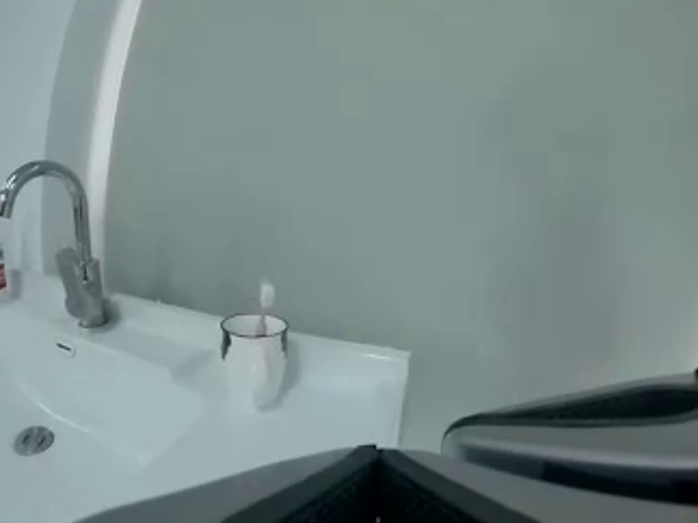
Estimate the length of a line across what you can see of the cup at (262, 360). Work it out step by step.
Physical size ≈ 6.9 cm
Opposite edges: (223, 360), (286, 360)
Size in pixels = 286 - 223 = 63 px
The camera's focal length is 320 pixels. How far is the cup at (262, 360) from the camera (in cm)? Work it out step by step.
Distance from the camera = focal length · physical size / size in pixels = 320 · 6.9 / 63 = 35.0 cm
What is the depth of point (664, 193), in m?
0.53
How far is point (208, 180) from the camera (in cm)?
61.1
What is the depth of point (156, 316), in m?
0.47
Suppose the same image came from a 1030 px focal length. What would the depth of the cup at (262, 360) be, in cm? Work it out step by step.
Distance from the camera = focal length · physical size / size in pixels = 1030 · 6.9 / 63 = 112.8 cm
